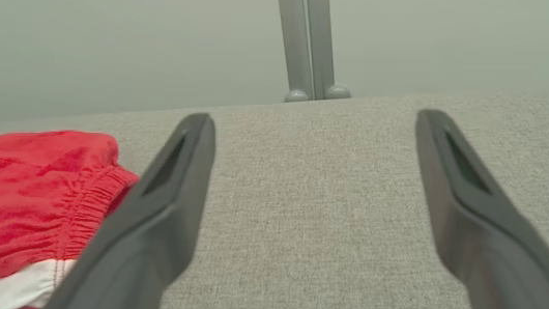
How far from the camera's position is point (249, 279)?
29.2 cm

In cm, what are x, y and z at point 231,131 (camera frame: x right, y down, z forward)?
(-3.6, -2.0, 44.2)

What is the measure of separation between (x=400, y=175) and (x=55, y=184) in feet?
0.719

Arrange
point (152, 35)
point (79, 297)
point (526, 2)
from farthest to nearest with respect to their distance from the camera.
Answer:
1. point (152, 35)
2. point (526, 2)
3. point (79, 297)

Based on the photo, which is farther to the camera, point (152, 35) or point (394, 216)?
point (152, 35)

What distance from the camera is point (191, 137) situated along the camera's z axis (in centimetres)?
10.4

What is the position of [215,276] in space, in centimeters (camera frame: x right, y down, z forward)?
(-3.2, 6.7, 29.7)

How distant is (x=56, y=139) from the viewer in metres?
0.396

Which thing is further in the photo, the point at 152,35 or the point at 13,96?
the point at 13,96

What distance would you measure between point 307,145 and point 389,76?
0.414m

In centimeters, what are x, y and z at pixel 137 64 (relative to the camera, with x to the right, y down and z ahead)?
(-21.2, -13.9, 79.2)

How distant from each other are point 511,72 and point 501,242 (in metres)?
0.759

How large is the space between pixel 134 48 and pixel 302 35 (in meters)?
0.260

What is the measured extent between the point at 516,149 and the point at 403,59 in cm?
41.2

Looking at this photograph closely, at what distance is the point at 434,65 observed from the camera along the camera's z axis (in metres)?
0.757

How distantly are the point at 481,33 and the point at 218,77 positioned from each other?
15.83 inches

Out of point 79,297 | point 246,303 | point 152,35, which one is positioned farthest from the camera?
point 152,35

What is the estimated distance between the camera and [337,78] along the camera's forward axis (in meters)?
0.786

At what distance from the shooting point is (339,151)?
1.285ft

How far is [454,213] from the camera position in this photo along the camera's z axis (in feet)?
0.275

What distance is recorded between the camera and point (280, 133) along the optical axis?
1.407 ft

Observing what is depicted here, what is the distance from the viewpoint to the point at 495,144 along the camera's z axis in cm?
37.9

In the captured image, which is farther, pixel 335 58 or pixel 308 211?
pixel 335 58
